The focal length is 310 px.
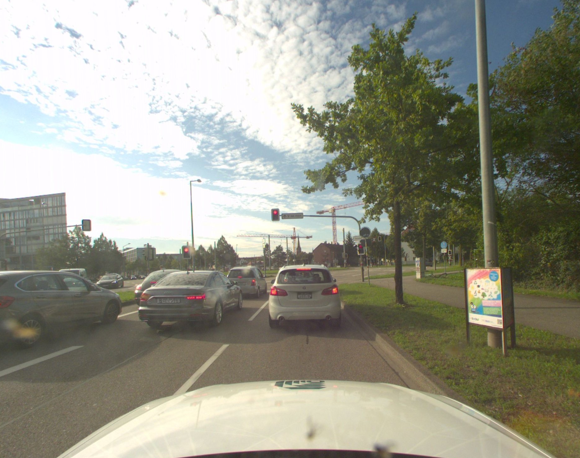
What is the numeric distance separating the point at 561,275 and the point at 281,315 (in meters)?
8.93

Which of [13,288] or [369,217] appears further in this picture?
[369,217]

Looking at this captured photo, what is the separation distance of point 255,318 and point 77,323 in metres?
4.42

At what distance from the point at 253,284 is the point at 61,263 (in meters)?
66.5

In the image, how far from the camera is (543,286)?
9841 millimetres

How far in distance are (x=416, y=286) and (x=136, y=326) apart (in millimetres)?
13602

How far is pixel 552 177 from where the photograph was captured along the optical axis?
28.4 feet

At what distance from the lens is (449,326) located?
237 inches

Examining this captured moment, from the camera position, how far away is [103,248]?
79.1 m

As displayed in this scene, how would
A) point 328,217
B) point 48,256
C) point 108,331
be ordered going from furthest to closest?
point 48,256 > point 328,217 > point 108,331

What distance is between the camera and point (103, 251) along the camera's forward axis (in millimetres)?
77754

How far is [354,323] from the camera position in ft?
25.1

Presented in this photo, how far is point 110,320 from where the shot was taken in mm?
8522

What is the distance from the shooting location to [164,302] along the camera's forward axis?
7200mm

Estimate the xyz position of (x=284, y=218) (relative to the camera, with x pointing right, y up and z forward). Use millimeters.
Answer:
(-444, 751, 25035)

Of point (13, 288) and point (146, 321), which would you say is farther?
point (146, 321)

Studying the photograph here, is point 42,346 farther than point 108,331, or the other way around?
point 108,331

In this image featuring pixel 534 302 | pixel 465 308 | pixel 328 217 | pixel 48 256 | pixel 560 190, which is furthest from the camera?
pixel 48 256

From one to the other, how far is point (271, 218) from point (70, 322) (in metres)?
18.1

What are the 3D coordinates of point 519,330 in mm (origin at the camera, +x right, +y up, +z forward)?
(4186, -1833, 5320)

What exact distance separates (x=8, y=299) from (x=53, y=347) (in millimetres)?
1205

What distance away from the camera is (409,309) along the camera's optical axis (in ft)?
26.4

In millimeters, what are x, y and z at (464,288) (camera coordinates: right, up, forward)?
(2790, -934, 4743)
